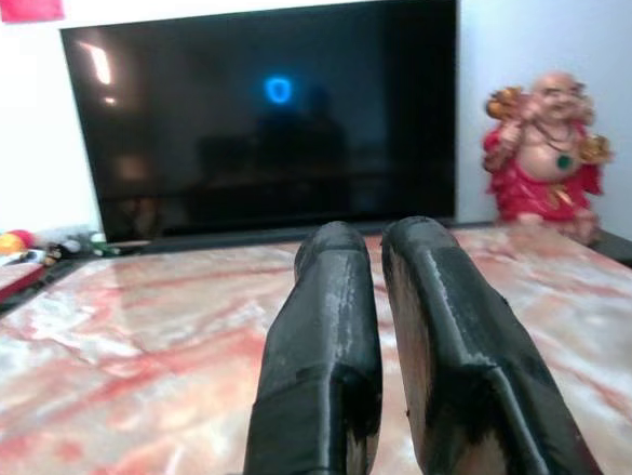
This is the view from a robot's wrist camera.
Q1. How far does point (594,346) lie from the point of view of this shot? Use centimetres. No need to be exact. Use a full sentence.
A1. Point (594,346) appears at a camera distance of 42 centimetres.

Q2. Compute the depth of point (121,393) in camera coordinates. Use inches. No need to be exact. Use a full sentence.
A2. From the viewpoint of this photo, point (121,393) is 15 inches away.

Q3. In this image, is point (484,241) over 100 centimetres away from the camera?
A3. No.

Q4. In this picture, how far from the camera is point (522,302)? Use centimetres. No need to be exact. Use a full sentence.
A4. The z-distance from the camera to point (522,302) is 52 centimetres.

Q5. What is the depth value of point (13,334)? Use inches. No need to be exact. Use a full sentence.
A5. Point (13,334) sits 20 inches from the camera.

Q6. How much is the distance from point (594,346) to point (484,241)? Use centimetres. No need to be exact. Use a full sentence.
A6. distance from point (594,346) to point (484,241) is roughly 37 centimetres

